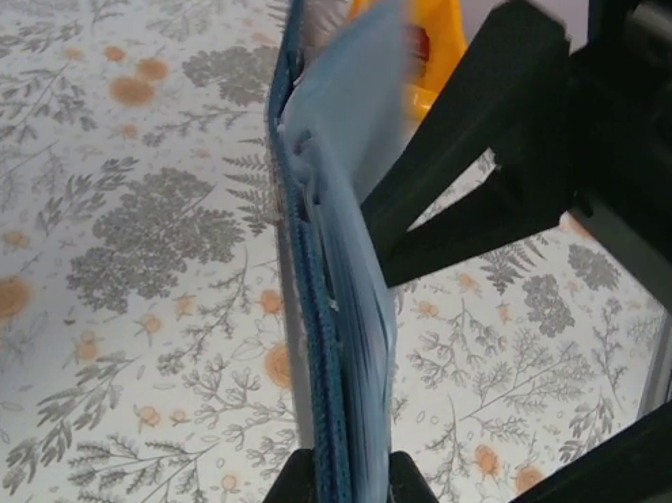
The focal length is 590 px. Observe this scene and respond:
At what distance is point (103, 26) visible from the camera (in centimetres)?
59.4

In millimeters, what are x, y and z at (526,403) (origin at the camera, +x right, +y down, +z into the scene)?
(157, 125, 478)

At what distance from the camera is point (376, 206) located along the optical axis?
13.6 cm

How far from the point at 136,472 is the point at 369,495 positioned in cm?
33.7

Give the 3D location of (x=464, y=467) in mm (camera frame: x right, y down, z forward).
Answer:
(95, 159, 427)

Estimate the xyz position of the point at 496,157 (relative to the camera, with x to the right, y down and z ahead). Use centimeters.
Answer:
(4.4, -2.5, 16.0)

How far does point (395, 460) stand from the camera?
84 mm

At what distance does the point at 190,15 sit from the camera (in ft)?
2.129

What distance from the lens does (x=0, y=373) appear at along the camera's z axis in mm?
369

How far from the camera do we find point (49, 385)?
1.224 ft

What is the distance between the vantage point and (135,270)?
1.449ft

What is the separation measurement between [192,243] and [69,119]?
16.0cm

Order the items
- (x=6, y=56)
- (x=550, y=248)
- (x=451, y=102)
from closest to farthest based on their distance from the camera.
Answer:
(x=451, y=102)
(x=6, y=56)
(x=550, y=248)

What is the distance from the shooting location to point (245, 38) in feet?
2.140

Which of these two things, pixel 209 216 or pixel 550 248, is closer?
pixel 209 216

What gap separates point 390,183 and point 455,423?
35.3 centimetres

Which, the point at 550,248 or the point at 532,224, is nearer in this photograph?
the point at 532,224

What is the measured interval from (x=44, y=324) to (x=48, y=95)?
228 millimetres

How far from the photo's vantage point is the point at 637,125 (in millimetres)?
137

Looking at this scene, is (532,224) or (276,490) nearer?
(276,490)

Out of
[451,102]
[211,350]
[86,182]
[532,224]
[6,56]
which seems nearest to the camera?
[451,102]

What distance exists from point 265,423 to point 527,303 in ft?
0.914

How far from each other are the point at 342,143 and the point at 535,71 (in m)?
0.046
